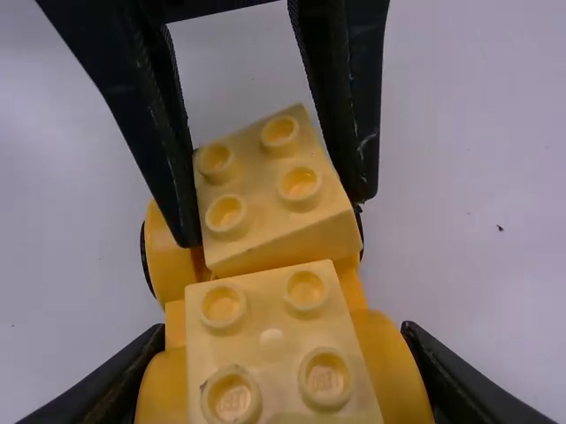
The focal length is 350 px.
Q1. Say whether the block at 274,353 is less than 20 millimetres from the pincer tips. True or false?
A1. False.

